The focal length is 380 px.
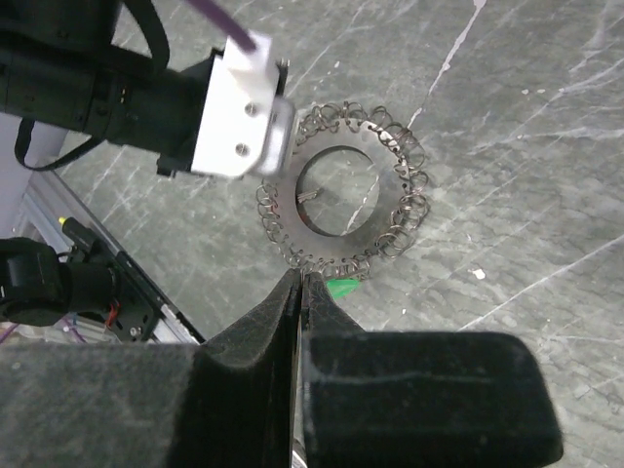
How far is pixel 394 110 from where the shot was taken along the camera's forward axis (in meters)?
0.344

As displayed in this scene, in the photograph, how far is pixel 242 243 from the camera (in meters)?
0.414

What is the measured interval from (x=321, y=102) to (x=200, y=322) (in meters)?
0.273

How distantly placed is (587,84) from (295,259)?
0.906 feet

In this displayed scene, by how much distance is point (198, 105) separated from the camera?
0.243 meters

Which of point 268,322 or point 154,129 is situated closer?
point 268,322

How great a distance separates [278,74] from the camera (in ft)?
0.606

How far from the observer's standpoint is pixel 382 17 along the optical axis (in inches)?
14.12

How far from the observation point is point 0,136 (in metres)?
0.582

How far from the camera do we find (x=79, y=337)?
20.61 inches

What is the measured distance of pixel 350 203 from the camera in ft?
1.170

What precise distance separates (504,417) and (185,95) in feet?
0.817

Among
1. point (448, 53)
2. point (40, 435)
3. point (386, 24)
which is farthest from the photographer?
point (386, 24)

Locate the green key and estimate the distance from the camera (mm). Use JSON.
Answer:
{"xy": [341, 287], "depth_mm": 352}

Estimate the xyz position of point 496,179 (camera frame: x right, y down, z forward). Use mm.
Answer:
(139, -40, 298)

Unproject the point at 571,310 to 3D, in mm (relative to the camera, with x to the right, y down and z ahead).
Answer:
(178, 56, 267)

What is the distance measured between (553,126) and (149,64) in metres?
0.282

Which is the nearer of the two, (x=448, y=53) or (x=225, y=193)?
(x=448, y=53)
